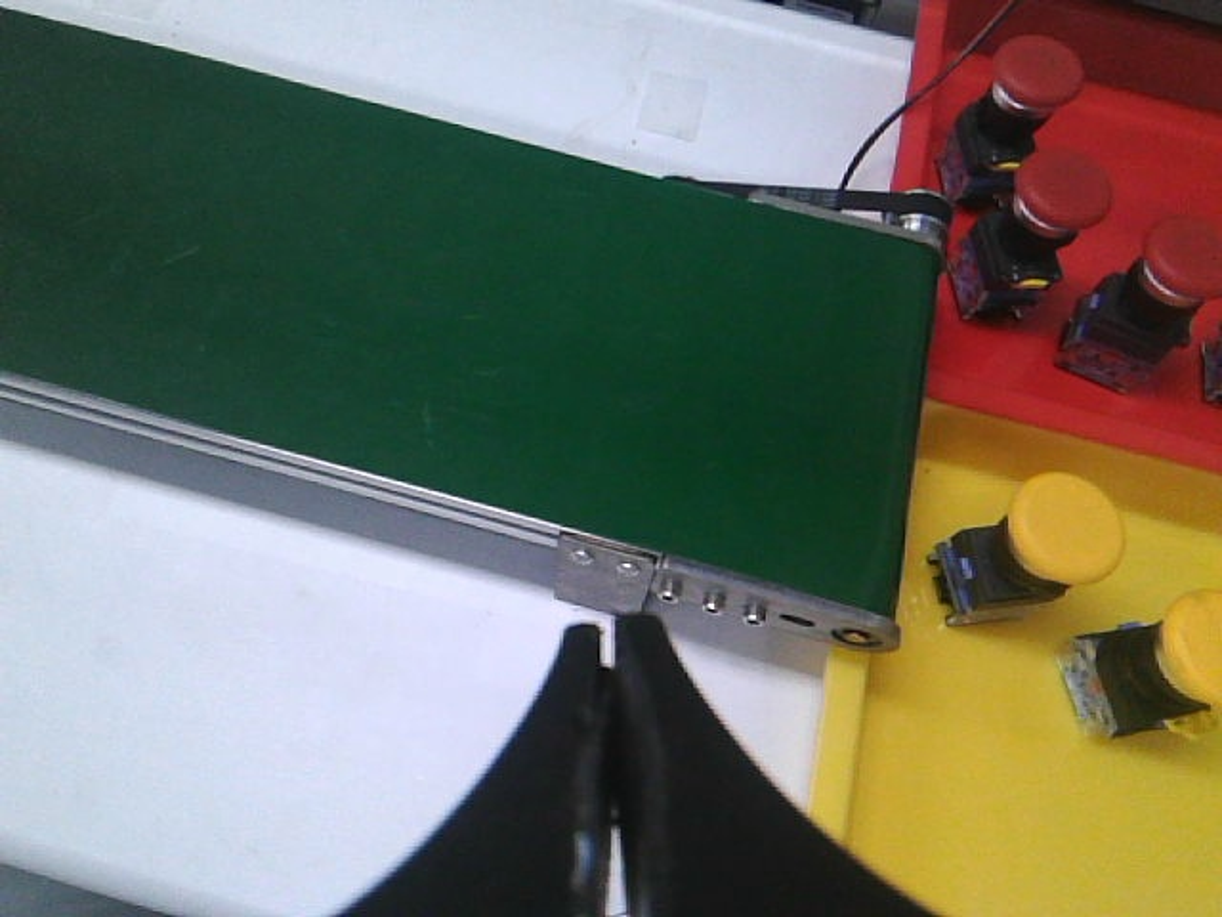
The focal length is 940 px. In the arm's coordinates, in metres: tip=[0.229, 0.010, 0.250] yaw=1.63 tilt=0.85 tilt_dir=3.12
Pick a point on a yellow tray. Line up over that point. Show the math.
Yellow tray: at (961, 778)
Where the gripper would land: (567, 853)
Error right in the image: about 0.144 m
Error up in the image: about 0.024 m
Image right, in the arm's axes = (cos(yaw), sin(yaw)) = (cos(1.63), sin(1.63)) = (-0.059, 0.998)
Image up, in the arm's axes = (-sin(yaw), cos(yaw)) = (-0.998, -0.059)
Move = error right * image right + error up * image up = 0.144 * (-0.059, 0.998) + 0.024 * (-0.998, -0.059) = (-0.032, 0.142) m
New position = tip + move = (0.229, 0.010) + (-0.032, 0.142) = (0.197, 0.152) m
Length of the move = sqrt((-0.032)^2 + 0.142^2) = 0.146 m
Already lined up (within 0.02 m)? 0.146 >= 0.02, so no
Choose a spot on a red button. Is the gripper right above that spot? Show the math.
Red button: at (1037, 71)
Where the gripper would land: (567, 853)
Error right in the image: about 0.192 m
Error up in the image: about 0.290 m
Image right, in the arm's axes = (cos(yaw), sin(yaw)) = (cos(1.63), sin(1.63)) = (-0.059, 0.998)
Image up, in the arm's axes = (-sin(yaw), cos(yaw)) = (-0.998, -0.059)
Move = error right * image right + error up * image up = 0.192 * (-0.059, 0.998) + 0.290 * (-0.998, -0.059) = (-0.301, 0.175) m
New position = tip + move = (0.229, 0.010) + (-0.301, 0.175) = (-0.072, 0.185) m
Length of the move = sqrt((-0.301)^2 + 0.175^2) = 0.348 m
Lined up (within 0.02 m)? 0.348 >= 0.02, so no
